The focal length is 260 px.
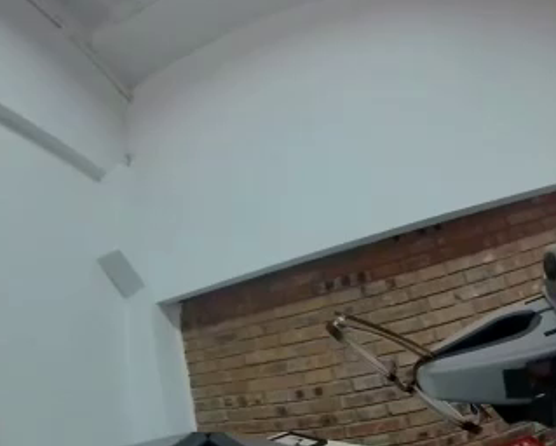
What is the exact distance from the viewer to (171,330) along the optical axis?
3.529 feet

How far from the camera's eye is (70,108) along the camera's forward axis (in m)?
1.120

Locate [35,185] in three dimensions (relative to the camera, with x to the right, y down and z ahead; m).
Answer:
(-0.934, -0.224, 0.804)

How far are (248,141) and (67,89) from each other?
40.38 inches

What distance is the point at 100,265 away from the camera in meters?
0.983

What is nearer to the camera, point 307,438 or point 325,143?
point 307,438

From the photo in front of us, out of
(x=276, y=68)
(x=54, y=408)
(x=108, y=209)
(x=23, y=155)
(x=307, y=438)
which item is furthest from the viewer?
(x=276, y=68)

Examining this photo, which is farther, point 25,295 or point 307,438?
point 307,438

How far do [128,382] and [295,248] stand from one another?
900mm

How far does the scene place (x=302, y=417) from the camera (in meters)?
0.868

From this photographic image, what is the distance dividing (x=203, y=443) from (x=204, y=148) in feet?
4.607

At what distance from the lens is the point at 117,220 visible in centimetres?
105.2

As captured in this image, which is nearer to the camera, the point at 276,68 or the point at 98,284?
the point at 98,284

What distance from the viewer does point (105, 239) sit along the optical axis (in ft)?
3.324

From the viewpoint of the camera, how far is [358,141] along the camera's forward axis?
1175 mm

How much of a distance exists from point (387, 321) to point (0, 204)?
4.889 ft

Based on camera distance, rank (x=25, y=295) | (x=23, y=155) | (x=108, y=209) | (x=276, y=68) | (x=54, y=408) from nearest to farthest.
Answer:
(x=54, y=408) < (x=25, y=295) < (x=23, y=155) < (x=108, y=209) < (x=276, y=68)

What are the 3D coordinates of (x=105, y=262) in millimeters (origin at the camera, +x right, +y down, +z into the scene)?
(-744, 137, 981)

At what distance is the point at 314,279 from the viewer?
1109mm

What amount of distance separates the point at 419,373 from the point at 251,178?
3.635ft

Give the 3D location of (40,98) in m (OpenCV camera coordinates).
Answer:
(-1.022, -0.681, 0.930)

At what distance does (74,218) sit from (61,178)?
207 mm

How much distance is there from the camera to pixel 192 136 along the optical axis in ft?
4.647
